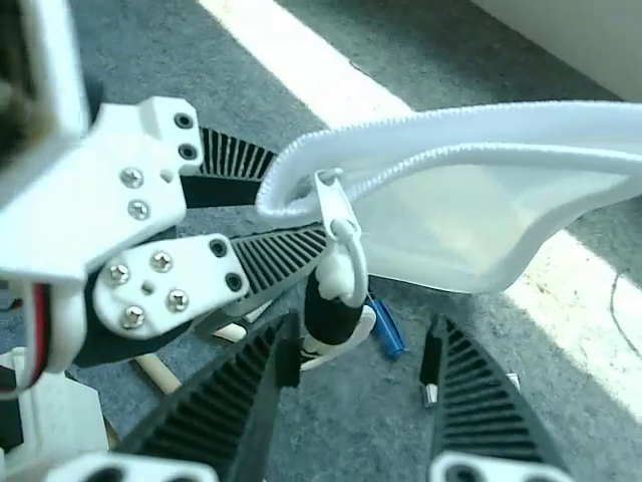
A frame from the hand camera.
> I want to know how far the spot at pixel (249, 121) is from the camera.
About 15.9 inches
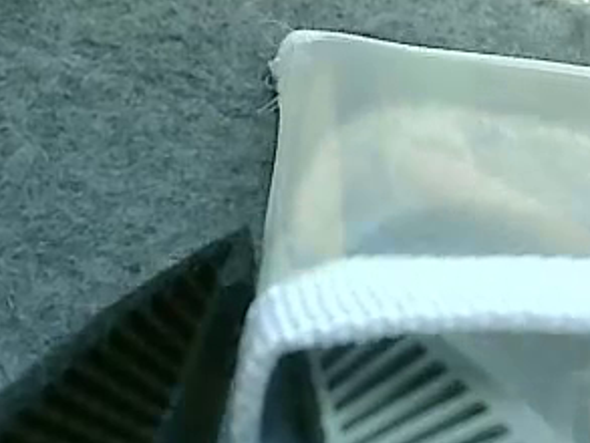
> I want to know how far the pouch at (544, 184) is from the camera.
About 10.5 inches
